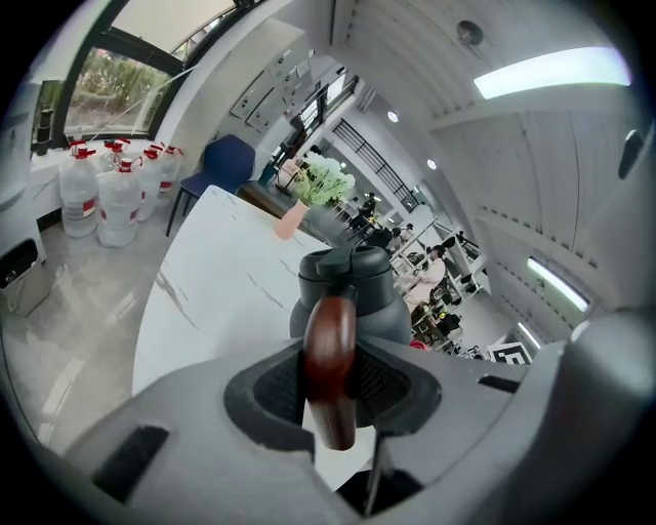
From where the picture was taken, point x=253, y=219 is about 44 cm away.
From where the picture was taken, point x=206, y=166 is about 95 cm away.
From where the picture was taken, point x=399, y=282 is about 251 cm away.
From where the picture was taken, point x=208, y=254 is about 24 cm away.
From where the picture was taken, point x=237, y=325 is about 20 cm away.
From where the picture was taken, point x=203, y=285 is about 20 cm away.
